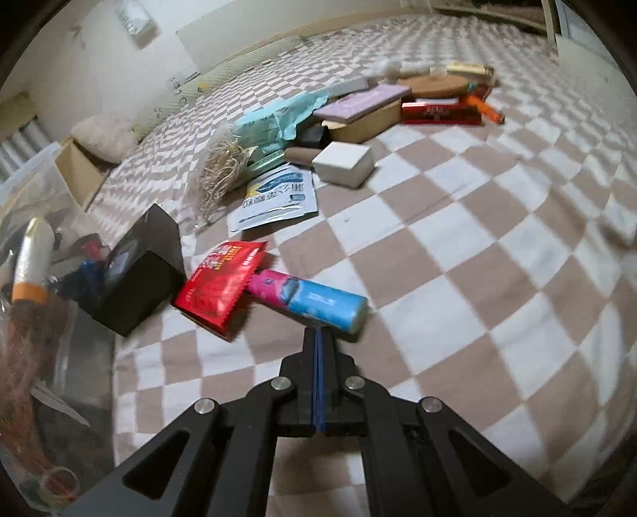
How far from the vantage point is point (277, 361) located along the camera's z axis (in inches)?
5.15

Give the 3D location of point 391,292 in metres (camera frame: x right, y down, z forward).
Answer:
(0.041, 0.011, 0.129)

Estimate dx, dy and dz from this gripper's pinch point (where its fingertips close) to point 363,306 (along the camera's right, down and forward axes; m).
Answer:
(0.024, -0.018, -0.011)

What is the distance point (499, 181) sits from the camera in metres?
0.137

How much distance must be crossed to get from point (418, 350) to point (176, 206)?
344mm

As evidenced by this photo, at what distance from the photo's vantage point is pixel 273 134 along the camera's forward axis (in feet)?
0.753

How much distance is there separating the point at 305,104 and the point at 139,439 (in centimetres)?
39.2

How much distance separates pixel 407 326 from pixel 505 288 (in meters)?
0.061

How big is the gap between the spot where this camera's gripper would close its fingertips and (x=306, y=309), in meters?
0.016

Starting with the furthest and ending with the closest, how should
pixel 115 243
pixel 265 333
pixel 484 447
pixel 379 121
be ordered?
pixel 115 243 → pixel 379 121 → pixel 265 333 → pixel 484 447

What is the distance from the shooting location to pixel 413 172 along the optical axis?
0.172m

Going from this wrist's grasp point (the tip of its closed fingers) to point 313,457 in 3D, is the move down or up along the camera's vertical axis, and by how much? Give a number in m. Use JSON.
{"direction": "down", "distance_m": 0.055}

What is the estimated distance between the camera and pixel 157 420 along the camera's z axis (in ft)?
0.431

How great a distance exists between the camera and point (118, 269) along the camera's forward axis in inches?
7.32

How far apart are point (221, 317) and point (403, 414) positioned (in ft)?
0.402

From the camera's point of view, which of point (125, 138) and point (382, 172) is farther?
point (125, 138)

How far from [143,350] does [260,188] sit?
192 millimetres

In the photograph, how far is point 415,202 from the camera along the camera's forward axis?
156 mm

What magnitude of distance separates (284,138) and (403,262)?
179mm

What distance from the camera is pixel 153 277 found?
0.623 ft

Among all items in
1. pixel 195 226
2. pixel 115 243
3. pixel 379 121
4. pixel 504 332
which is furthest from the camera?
pixel 115 243

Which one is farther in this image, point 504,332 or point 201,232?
point 201,232

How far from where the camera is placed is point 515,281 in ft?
0.333

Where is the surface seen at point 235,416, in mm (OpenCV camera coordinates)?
(-26, 46, 66)

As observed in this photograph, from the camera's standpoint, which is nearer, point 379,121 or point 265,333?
point 265,333

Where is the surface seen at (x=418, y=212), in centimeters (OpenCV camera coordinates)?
(6.9, -4.0, 15.0)

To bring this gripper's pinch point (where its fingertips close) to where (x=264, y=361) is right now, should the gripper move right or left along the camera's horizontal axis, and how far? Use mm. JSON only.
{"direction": "left", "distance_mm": 29}
